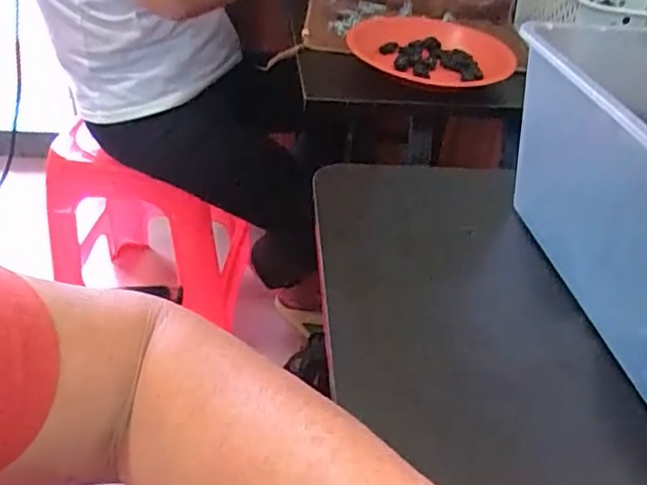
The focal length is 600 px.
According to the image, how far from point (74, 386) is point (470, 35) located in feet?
2.15

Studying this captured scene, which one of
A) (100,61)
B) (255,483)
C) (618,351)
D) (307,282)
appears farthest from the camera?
(307,282)

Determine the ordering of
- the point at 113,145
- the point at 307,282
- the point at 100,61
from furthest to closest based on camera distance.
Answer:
1. the point at 307,282
2. the point at 113,145
3. the point at 100,61

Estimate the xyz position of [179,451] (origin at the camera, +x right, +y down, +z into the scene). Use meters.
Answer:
(-0.059, 0.086, 0.253)

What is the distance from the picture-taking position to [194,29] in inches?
36.28

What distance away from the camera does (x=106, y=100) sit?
3.104ft

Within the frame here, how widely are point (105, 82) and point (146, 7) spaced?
16.2 cm

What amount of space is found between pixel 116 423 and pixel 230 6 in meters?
0.76

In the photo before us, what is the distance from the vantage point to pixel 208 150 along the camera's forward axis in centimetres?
100.6

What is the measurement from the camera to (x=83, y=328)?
0.27 metres

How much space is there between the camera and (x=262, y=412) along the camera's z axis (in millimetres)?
262

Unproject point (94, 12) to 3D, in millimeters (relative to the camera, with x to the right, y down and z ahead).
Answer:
(-314, -317, 861)

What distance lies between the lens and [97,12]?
86.0cm

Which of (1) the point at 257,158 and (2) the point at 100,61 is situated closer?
(2) the point at 100,61

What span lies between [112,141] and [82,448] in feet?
2.58

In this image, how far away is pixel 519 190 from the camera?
48.8 centimetres

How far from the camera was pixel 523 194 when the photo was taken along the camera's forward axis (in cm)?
48.5

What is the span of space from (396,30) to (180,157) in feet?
1.40

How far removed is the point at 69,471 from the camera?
28.1cm

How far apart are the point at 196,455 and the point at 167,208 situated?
0.98 m

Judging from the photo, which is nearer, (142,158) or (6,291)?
(6,291)

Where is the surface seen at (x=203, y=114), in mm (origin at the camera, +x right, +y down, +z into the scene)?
(-191, -205, 987)

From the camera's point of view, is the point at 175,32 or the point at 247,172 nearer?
the point at 175,32
